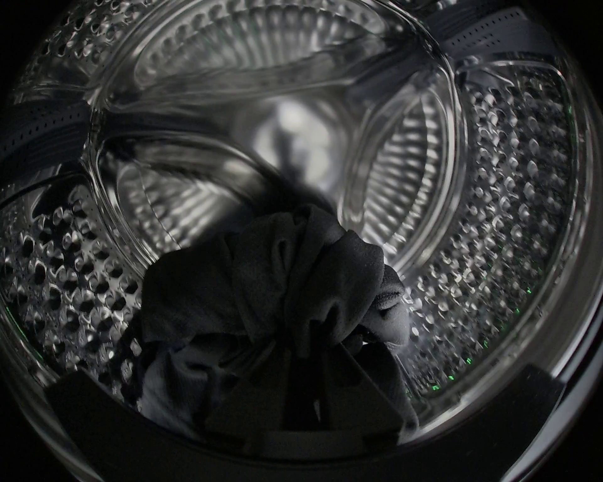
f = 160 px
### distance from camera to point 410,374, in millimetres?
228

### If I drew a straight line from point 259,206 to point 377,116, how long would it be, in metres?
0.148

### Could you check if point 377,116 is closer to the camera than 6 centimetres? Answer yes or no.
No

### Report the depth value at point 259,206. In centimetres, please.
15.6

